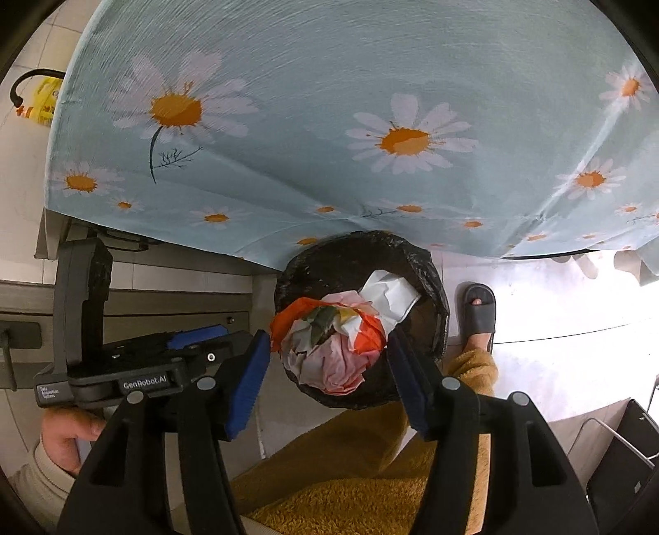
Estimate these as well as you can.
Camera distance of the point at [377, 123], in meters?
Around 0.09 meters
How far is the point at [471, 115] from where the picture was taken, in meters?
Around 0.07 meters
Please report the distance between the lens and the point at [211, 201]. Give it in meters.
Around 0.18 meters
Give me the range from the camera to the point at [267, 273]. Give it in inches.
Around 41 inches
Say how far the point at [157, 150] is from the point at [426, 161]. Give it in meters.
Around 0.14 meters
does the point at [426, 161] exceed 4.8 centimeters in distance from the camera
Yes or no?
Yes
